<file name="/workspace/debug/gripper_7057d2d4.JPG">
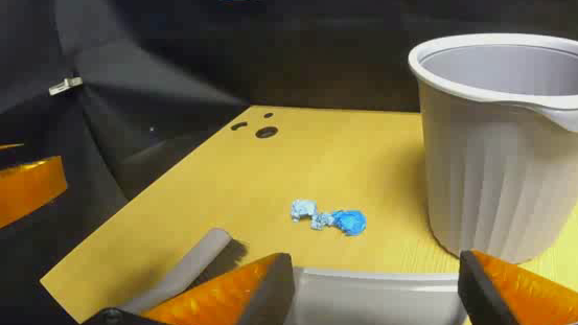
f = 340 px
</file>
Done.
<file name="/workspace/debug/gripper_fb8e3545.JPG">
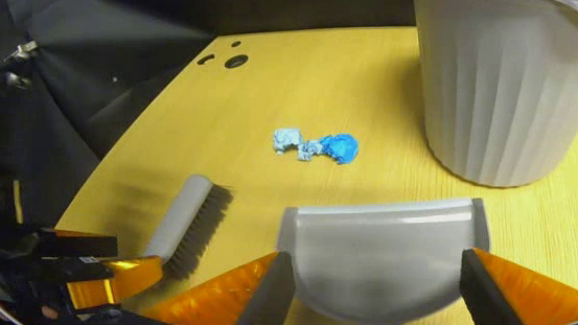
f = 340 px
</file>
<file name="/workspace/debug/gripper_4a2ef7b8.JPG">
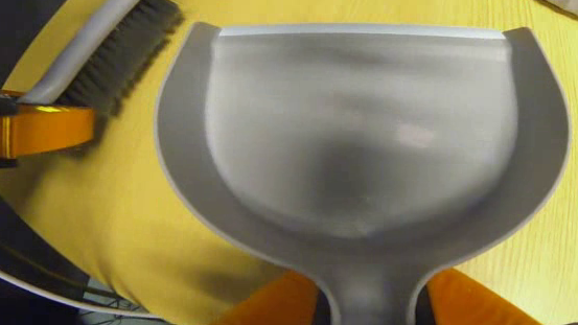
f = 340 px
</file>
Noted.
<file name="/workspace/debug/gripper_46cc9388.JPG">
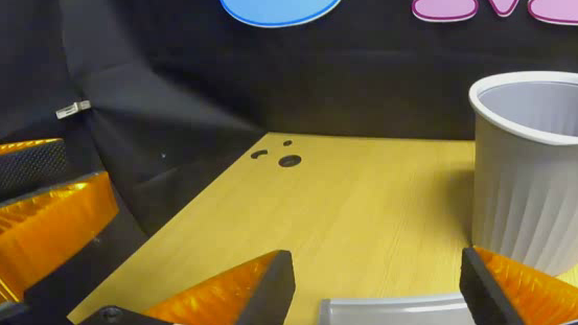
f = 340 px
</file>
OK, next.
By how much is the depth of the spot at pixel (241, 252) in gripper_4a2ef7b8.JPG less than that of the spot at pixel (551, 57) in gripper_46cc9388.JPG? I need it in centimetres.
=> 22.5
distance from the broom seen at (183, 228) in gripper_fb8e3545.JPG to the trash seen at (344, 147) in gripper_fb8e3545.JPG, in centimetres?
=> 21.3
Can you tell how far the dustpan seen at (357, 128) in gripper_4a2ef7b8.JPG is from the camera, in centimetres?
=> 17.1
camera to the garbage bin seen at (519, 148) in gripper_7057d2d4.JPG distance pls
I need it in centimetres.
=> 21.2
